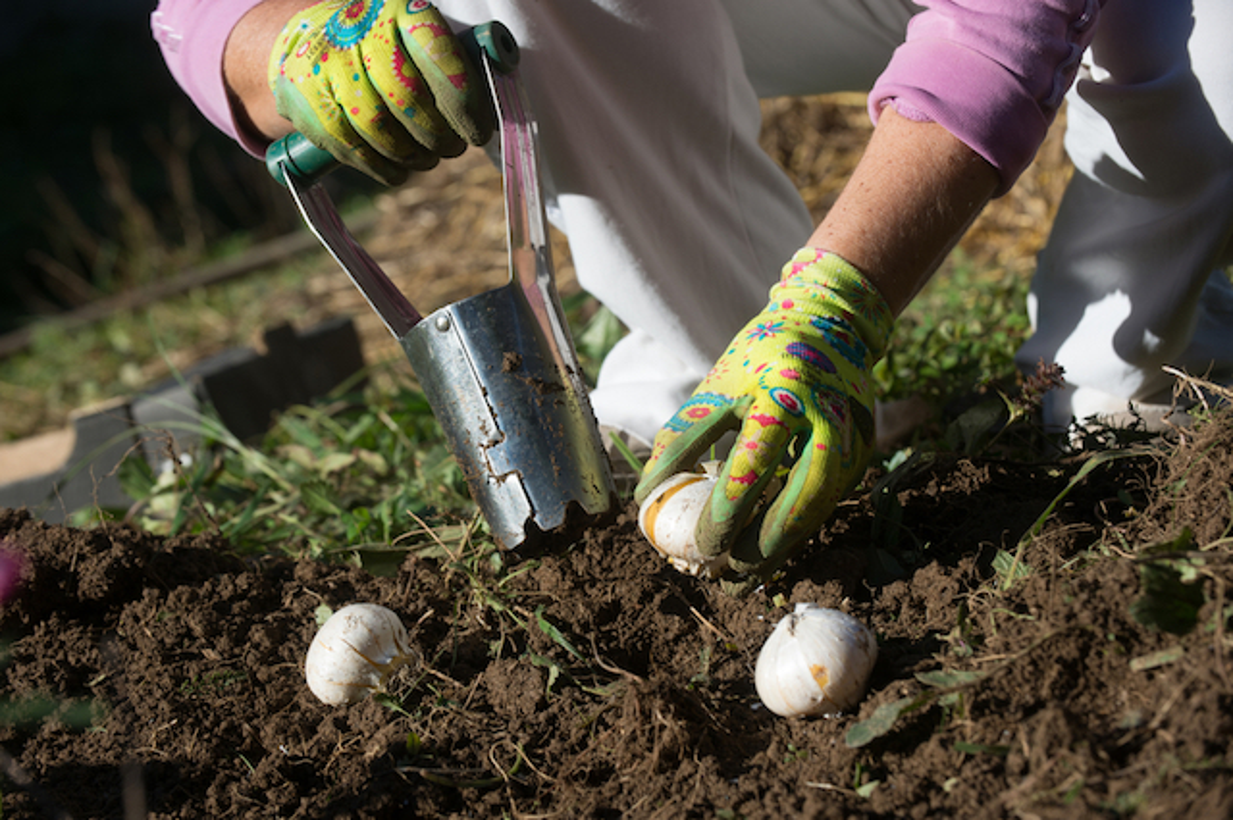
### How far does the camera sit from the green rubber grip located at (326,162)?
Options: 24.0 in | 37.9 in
24.0 in

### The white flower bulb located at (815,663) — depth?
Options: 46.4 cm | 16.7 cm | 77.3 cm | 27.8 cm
46.4 cm

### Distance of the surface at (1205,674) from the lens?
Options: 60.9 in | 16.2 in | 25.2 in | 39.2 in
16.2 in

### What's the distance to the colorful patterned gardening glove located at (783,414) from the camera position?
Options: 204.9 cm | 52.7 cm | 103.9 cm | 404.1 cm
52.7 cm

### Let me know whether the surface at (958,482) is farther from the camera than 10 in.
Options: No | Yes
Yes

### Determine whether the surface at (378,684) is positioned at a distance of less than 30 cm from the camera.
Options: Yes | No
No

